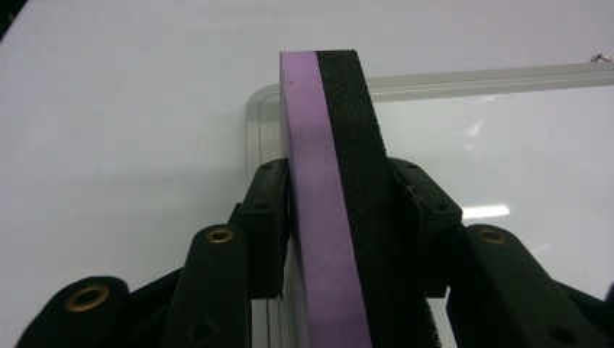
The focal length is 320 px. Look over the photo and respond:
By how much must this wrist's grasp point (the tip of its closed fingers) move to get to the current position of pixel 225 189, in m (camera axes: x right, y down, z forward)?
(-0.049, 0.000, 0.039)

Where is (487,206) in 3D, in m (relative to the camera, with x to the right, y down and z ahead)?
(0.080, 0.014, 0.139)

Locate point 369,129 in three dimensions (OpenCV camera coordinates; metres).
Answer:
(0.017, -0.012, 0.086)

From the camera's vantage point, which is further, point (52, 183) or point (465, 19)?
point (465, 19)

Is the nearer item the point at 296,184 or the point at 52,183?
the point at 296,184

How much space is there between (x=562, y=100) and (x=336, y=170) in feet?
0.54

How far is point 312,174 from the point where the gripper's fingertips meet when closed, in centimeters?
3.8

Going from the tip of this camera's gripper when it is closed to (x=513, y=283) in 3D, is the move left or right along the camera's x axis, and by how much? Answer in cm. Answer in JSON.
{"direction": "right", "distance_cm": 2.6}

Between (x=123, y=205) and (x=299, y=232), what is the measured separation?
0.12 m

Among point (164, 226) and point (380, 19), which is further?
point (380, 19)

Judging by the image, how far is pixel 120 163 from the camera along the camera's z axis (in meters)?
0.16

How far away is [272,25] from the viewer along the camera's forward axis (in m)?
0.22

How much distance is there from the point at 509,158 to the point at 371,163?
0.11m

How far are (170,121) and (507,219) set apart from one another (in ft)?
0.57

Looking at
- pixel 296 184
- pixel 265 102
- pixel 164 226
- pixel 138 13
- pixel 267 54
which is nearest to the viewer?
pixel 296 184

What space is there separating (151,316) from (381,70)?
18.0 cm

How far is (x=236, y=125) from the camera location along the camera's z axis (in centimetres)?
17.3

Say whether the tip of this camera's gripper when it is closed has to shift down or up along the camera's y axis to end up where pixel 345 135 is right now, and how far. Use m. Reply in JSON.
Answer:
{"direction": "up", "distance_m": 0.018}

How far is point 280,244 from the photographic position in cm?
7.4

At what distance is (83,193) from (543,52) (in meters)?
0.28

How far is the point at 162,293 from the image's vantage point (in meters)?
0.06

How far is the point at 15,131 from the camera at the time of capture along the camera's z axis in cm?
17.1

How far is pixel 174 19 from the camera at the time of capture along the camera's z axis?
22.2 cm

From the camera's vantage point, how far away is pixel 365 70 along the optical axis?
0.20 metres

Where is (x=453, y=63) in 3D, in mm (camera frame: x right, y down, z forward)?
(93, -70, 198)

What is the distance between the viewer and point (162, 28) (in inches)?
8.54

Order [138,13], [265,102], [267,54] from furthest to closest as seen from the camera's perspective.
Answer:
[138,13]
[267,54]
[265,102]
